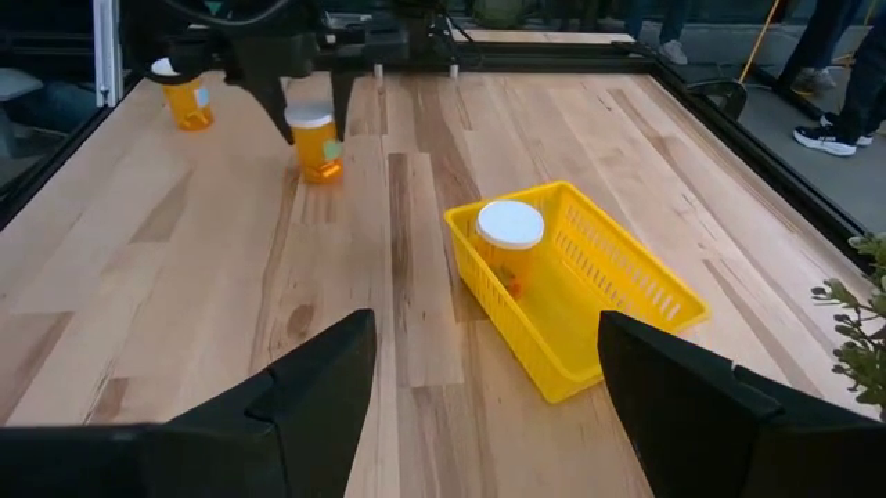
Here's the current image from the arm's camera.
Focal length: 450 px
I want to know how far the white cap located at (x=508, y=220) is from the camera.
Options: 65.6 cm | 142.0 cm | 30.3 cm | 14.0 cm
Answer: 30.3 cm
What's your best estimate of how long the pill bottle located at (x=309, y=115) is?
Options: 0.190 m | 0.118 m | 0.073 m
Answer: 0.073 m
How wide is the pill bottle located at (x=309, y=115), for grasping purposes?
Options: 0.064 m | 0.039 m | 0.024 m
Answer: 0.039 m
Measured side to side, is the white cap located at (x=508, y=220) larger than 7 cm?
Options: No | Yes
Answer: No
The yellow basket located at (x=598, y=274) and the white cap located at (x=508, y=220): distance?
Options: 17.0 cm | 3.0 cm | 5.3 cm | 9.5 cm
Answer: 9.5 cm
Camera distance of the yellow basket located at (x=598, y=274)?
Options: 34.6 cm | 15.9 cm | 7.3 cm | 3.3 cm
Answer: 34.6 cm
